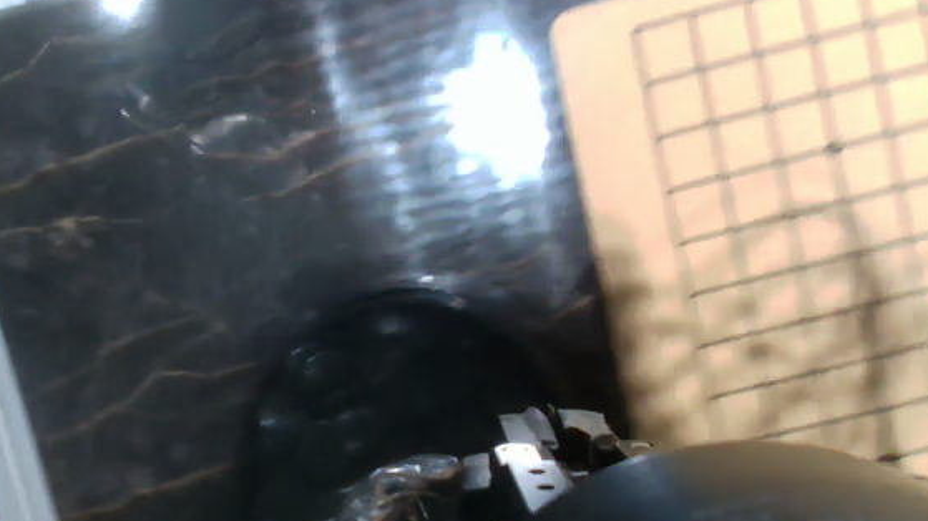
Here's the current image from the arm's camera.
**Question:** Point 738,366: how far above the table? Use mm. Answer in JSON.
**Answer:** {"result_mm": 0}

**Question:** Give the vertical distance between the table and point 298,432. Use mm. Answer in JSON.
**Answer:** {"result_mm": 49}

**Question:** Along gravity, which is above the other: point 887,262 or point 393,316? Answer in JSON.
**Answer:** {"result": "point 393,316"}

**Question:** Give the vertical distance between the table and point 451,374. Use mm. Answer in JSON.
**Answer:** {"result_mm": 44}

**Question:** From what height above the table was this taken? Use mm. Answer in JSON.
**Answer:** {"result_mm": 324}

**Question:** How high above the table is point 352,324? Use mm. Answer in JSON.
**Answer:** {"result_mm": 45}

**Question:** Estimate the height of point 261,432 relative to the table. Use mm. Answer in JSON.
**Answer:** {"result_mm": 52}

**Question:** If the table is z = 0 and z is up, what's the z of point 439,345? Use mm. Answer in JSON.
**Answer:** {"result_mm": 44}

